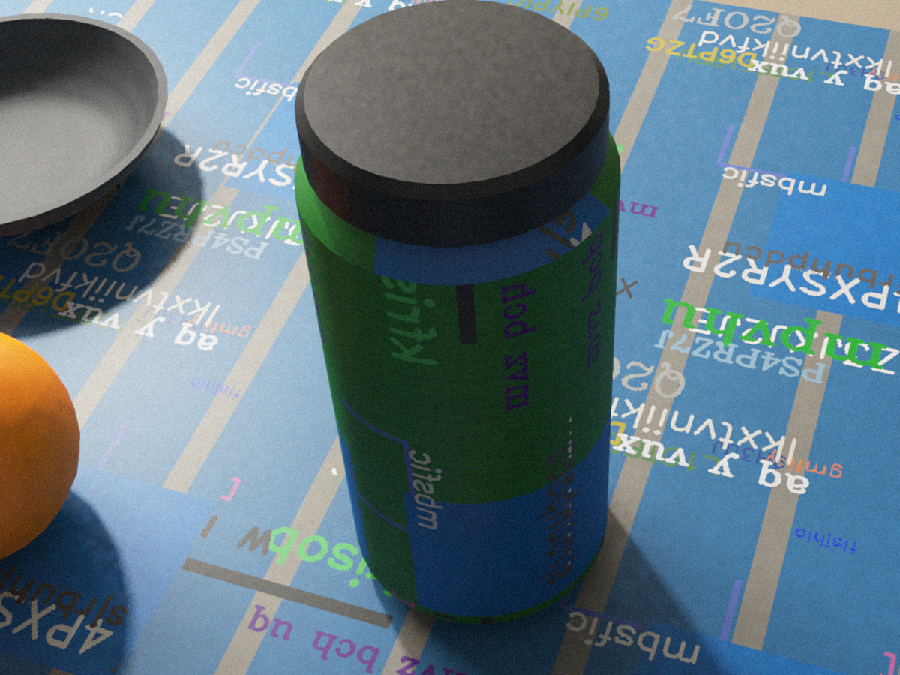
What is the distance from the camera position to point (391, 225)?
0.25m

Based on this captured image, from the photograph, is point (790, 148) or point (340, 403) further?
point (790, 148)

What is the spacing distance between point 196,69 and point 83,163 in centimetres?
6.1

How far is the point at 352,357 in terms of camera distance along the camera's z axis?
0.937 ft

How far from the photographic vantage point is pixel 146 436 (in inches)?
15.53

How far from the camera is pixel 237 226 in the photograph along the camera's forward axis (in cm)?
44.9

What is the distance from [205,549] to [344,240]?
13.4 cm

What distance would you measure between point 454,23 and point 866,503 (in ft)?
0.56

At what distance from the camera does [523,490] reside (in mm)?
306

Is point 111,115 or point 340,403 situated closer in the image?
point 340,403

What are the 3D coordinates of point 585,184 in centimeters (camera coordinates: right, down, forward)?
(2.4, -2.7, 26.0)

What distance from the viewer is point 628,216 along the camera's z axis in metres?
0.44

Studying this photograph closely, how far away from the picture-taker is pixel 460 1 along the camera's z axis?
11.09 inches

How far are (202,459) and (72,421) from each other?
0.04m

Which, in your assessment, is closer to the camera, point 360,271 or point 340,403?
point 360,271

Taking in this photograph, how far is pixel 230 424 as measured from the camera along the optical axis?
0.40 metres

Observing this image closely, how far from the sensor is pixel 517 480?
30.3 cm

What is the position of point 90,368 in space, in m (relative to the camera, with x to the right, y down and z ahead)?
(-0.103, 0.009, 0.413)

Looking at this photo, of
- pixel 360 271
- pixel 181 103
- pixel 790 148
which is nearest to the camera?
pixel 360 271

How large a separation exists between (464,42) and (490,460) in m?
0.08

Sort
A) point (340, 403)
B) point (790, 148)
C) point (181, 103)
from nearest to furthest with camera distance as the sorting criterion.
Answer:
point (340, 403)
point (790, 148)
point (181, 103)

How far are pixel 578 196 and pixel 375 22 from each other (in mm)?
55

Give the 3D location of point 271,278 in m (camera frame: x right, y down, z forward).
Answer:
(-0.054, -0.018, 0.433)
